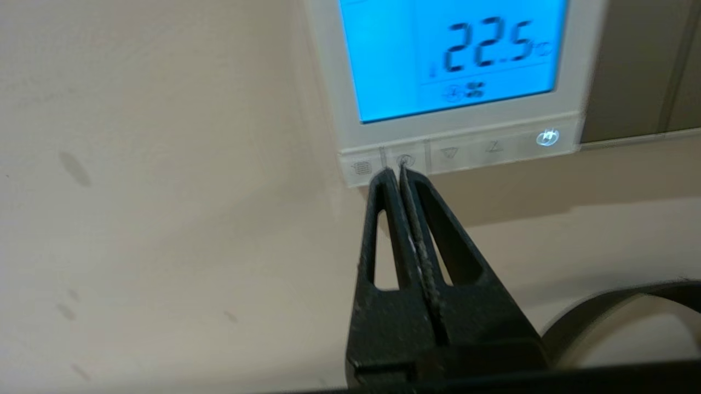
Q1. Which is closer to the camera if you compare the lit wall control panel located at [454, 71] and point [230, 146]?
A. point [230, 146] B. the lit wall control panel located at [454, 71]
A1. B

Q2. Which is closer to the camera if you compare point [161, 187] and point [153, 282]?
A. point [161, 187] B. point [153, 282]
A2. A

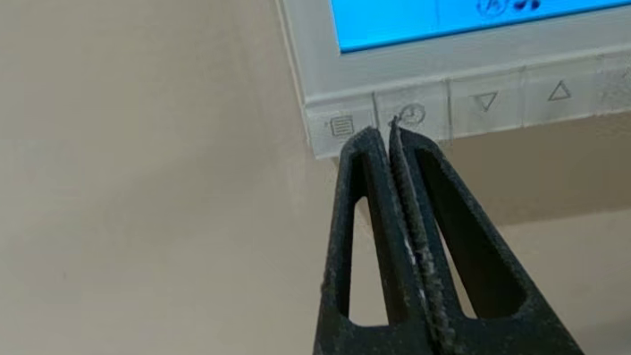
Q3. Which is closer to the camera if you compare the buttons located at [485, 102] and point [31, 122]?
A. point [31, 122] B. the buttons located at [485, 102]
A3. B

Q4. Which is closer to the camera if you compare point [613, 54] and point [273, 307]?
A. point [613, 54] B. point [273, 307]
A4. A

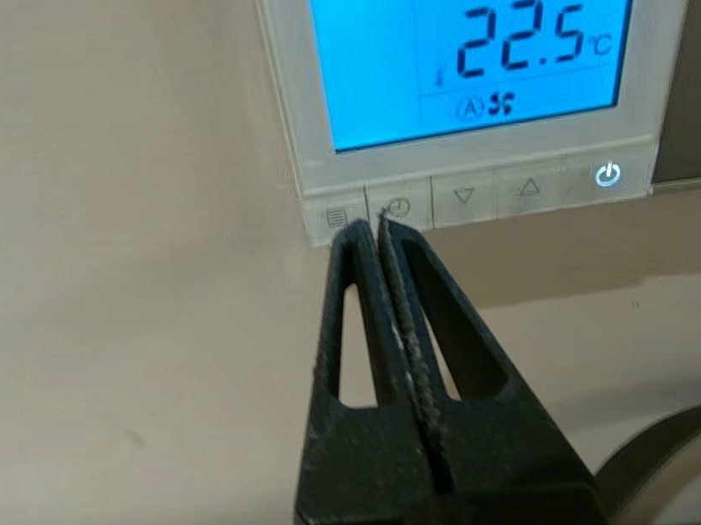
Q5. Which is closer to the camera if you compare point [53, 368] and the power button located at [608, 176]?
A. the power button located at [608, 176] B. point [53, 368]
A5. A

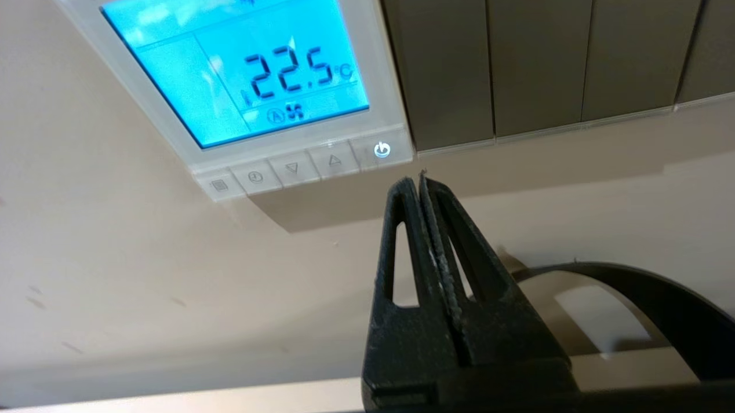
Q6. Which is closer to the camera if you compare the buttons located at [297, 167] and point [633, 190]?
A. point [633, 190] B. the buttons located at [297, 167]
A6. B

